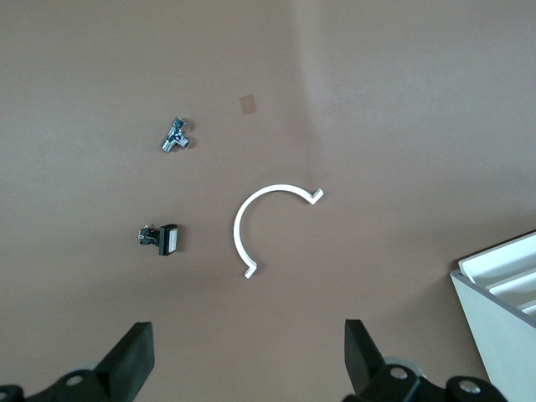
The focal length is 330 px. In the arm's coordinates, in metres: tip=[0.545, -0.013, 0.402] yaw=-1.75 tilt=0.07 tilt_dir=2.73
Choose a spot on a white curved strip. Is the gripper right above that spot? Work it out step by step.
White curved strip: at (311, 198)
Spot straight below the gripper: (268, 204)
Gap right in the picture ~ 0.074 m
Gap up in the picture ~ 0.010 m
Picture right, in the arm's axes = (cos(yaw), sin(yaw)) = (cos(-1.75), sin(-1.75)) = (-0.178, -0.984)
Picture up, in the arm's axes = (-sin(yaw), cos(yaw)) = (0.984, -0.178)
Move = gap right * picture right + gap up * picture up = 0.074 * (-0.178, -0.984) + 0.010 * (0.984, -0.178) = (-0.003, -0.075) m
Target = tip + move = (0.545, -0.013) + (-0.003, -0.075) = (0.542, -0.088) m
Distance to move = sqrt((-0.003)**2 + (-0.075)**2) = 0.075 m
Lined up (within 0.02 m)? 0.075 >= 0.02, so no
